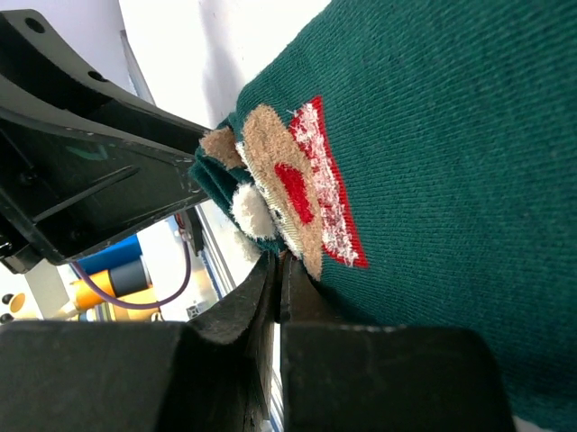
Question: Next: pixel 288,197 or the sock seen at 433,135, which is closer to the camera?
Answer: the sock seen at 433,135

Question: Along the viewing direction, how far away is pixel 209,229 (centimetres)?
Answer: about 34.9 centimetres

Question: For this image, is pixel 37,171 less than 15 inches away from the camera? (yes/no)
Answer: yes

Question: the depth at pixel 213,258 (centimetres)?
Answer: about 37.8 centimetres

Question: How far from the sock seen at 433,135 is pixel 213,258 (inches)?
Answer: about 13.6 inches

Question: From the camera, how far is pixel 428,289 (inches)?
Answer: about 2.7 inches

